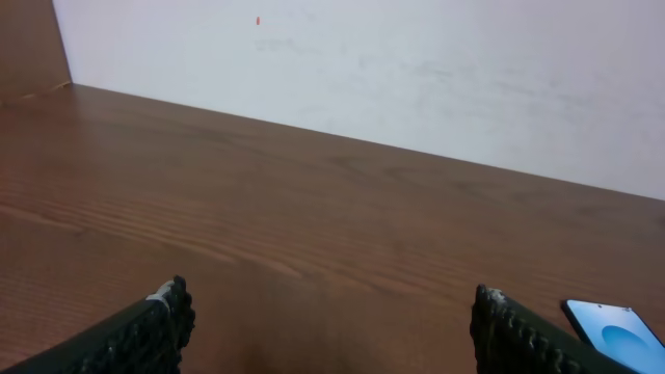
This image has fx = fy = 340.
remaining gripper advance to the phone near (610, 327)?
Ignoring sideways offset, the phone near (610, 327) is ahead of the fingertips along the approach axis by 6.1 in.

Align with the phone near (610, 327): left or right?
From the hand's current position, the phone near (610, 327) is to the right.

